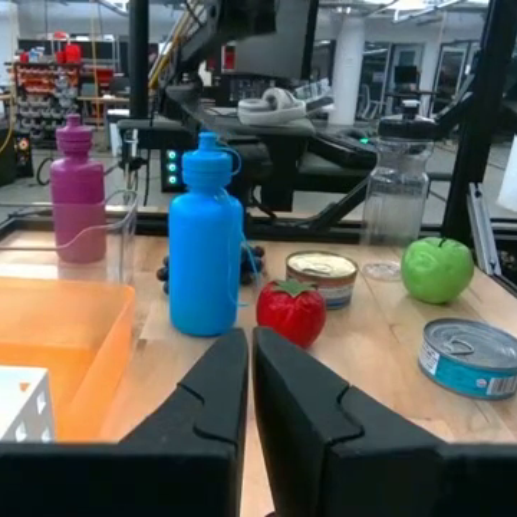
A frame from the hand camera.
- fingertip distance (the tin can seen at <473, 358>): 361 mm.
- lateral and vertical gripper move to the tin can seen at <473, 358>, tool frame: 214 mm right / 155 mm down.
